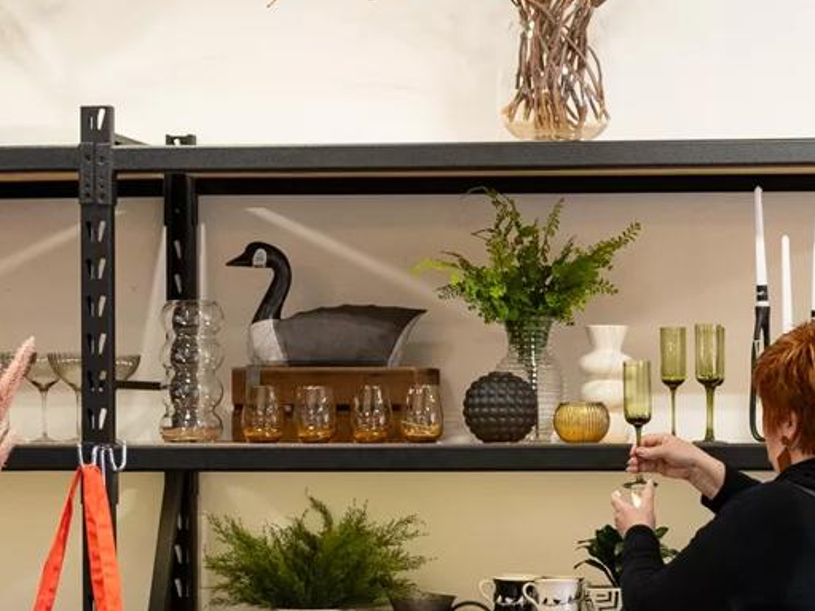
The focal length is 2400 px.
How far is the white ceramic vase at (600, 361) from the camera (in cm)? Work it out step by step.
Edges: (609, 323), (604, 406)
Real span ≈ 17.6 cm
Apparent span = √((609 - 604)² + (406 - 323)²) = 83 px
Depth = focal length · real span / apparent span = 2400 · 17.6 / 83 = 508.9 cm
